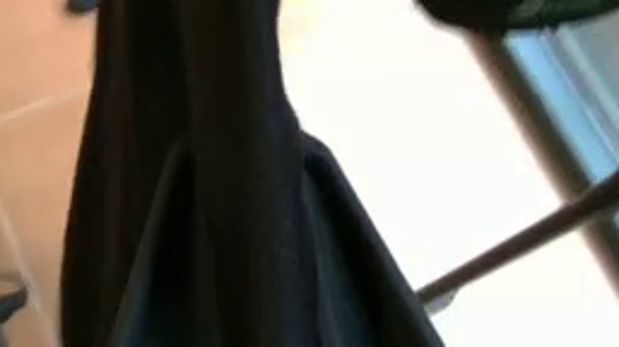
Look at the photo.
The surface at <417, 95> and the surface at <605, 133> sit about thirty-three centimetres from each other.
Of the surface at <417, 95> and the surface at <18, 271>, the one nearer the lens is the surface at <18, 271>.
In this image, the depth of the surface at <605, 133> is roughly one hundred forty-three centimetres.
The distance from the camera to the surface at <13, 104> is one hundred twenty-five centimetres.
